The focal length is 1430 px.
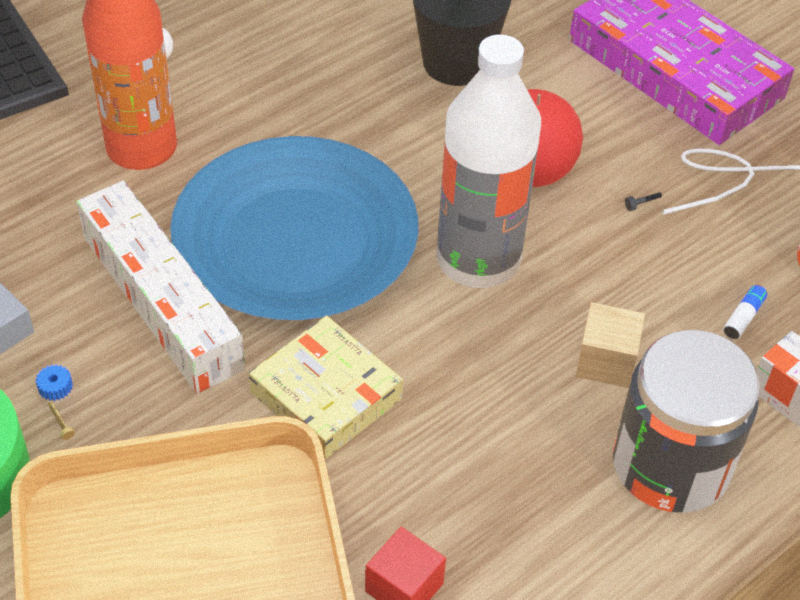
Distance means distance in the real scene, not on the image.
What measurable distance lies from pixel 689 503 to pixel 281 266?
14.35 inches

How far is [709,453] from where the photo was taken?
3.054 ft

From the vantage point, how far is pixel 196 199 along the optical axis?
45.06 inches

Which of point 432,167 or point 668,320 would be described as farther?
point 432,167

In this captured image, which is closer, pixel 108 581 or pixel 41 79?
pixel 108 581

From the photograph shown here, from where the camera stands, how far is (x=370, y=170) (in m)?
1.170

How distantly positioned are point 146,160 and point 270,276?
0.161 metres

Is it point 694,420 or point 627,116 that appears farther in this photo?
point 627,116

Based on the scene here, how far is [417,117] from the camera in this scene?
1.238m

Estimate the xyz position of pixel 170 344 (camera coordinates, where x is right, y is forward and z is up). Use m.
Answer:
(-0.169, 1.048, -0.033)

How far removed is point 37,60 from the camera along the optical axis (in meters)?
1.245

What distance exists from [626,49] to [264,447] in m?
0.499

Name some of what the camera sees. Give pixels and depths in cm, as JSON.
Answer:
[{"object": "cube", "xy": [610, 345], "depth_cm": 103.5}]

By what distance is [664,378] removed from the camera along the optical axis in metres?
0.932

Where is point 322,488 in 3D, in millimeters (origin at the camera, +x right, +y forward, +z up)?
(-53, 971, -128)

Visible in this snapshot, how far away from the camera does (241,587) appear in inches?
37.23

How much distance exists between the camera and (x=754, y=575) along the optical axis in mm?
991

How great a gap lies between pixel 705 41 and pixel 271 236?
42.7cm
